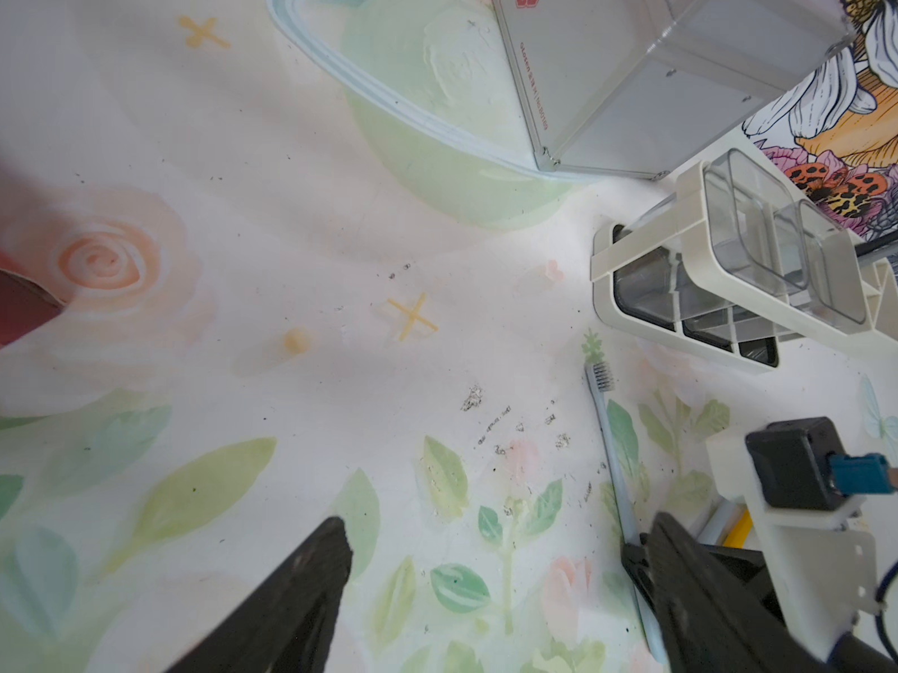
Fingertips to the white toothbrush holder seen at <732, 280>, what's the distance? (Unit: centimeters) 20.0 centimeters.
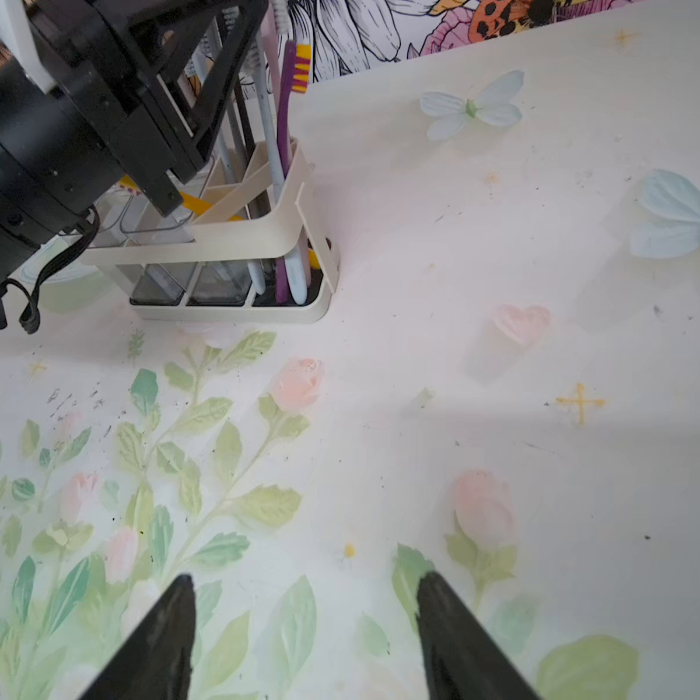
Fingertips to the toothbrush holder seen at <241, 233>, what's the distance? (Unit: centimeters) 23.3 centimeters.
